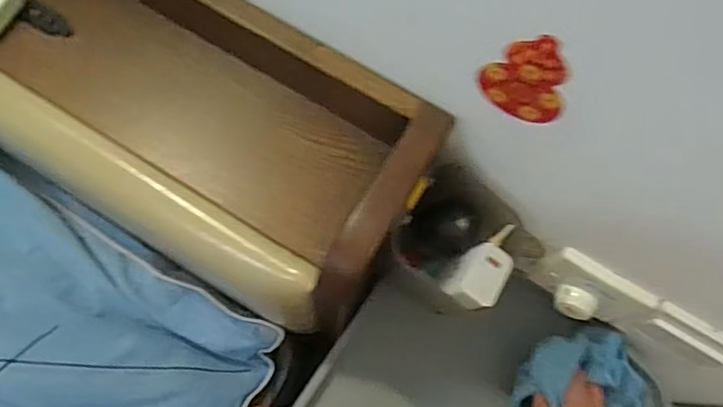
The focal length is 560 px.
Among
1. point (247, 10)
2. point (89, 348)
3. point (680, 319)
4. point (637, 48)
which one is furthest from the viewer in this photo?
point (637, 48)

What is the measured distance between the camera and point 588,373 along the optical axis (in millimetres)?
522

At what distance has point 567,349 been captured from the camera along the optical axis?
1.692 feet

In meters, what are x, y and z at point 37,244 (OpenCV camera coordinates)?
(-0.347, 0.044, 0.586)

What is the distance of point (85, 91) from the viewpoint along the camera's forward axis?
1.525 ft

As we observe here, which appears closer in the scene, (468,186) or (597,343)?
(468,186)

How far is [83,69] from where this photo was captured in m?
0.466

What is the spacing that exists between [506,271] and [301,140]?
193 millimetres

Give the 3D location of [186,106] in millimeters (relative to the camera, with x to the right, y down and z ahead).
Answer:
(-148, -82, 467)

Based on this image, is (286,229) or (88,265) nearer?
(286,229)

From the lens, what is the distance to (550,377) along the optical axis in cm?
50.3

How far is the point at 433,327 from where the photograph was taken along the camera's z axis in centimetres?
62.2

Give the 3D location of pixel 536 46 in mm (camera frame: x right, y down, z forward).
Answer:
(90, -81, 295)

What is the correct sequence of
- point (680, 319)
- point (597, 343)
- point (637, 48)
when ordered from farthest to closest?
1. point (637, 48)
2. point (597, 343)
3. point (680, 319)

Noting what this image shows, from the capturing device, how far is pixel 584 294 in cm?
49.9

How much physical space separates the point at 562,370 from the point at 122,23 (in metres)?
0.489

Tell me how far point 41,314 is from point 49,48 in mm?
275

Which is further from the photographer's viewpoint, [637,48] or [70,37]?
[637,48]

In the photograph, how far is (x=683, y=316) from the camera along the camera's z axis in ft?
1.518

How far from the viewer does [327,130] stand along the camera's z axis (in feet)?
1.500

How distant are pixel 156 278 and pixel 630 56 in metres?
0.597

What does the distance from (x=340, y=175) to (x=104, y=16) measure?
0.247 metres

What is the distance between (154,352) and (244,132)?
1.009 ft
